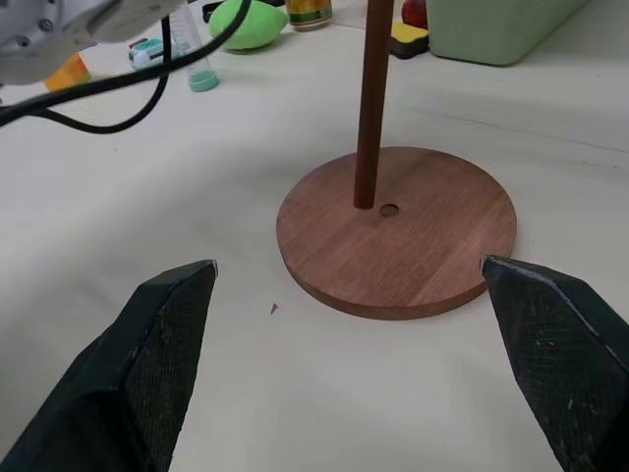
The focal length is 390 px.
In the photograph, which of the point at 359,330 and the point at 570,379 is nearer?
the point at 570,379

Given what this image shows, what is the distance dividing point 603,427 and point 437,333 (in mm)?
132

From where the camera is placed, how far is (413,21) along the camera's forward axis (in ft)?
1.426

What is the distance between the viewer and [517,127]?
11.84 inches

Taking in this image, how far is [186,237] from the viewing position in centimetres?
27.4

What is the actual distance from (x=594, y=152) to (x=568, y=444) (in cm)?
26.6

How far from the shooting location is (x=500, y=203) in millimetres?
231

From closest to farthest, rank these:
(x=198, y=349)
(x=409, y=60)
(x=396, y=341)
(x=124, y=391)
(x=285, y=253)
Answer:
1. (x=124, y=391)
2. (x=198, y=349)
3. (x=396, y=341)
4. (x=285, y=253)
5. (x=409, y=60)

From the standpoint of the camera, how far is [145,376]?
6.3cm

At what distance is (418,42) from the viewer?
0.416 meters

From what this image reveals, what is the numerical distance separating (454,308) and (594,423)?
139 mm

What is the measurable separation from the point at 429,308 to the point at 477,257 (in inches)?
1.60

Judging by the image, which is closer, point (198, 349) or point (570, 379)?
point (570, 379)

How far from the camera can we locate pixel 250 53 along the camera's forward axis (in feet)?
1.701

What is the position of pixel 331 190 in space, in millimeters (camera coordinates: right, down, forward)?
(17, -29, 264)

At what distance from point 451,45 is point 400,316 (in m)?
0.323

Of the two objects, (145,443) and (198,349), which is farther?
(198,349)

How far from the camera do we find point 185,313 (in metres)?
0.080

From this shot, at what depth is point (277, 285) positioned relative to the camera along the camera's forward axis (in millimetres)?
231

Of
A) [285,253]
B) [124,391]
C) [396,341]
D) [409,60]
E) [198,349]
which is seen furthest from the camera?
[409,60]

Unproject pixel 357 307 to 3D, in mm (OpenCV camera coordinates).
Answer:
(26, 38, 201)

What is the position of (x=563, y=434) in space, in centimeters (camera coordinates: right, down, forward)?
(4.7, 3.7, 7.0)
